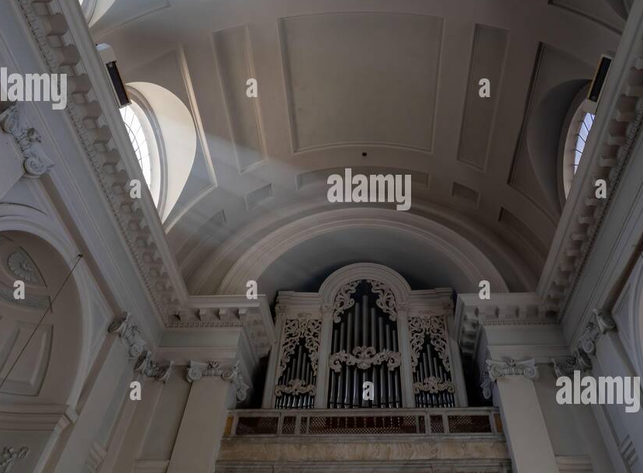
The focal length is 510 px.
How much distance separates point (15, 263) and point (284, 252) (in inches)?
206

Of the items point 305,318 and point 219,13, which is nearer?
point 219,13

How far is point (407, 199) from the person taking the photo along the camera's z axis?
38.1 feet

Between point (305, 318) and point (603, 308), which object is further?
point (305, 318)

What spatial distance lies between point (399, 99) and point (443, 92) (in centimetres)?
97

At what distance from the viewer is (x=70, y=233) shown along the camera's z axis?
6738mm

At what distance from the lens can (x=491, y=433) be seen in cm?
776

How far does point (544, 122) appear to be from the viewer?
336 inches

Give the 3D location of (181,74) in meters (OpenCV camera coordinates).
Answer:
(-2.35, -2.76, 8.81)

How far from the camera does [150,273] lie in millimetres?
8465

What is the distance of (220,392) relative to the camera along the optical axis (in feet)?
27.5

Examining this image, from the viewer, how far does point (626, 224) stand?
6.20 meters

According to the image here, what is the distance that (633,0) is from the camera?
571 centimetres

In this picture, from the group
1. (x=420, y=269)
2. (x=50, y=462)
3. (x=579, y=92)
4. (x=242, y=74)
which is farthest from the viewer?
(x=420, y=269)

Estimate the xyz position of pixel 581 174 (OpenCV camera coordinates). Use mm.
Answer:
(3545, -844, 6569)

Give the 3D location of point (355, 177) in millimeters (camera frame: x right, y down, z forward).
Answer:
(831, -1381, 11785)

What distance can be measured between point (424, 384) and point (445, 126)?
5052mm

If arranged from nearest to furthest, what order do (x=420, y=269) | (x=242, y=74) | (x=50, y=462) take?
(x=50, y=462), (x=242, y=74), (x=420, y=269)

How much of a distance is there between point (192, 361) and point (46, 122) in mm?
4396

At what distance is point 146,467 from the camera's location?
757 cm

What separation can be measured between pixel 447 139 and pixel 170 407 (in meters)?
7.12

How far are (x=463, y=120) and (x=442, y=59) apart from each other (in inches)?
52.1

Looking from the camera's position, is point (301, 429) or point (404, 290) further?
point (404, 290)
